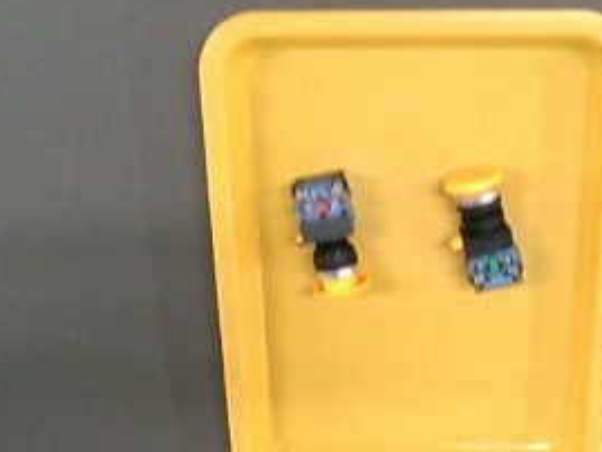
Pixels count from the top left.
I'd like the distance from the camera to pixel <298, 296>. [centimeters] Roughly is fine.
60
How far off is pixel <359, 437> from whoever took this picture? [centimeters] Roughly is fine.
63
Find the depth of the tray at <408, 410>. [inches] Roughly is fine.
24
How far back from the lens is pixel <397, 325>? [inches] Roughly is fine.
24
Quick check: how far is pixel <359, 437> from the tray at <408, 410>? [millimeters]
43
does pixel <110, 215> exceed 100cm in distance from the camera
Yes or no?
no
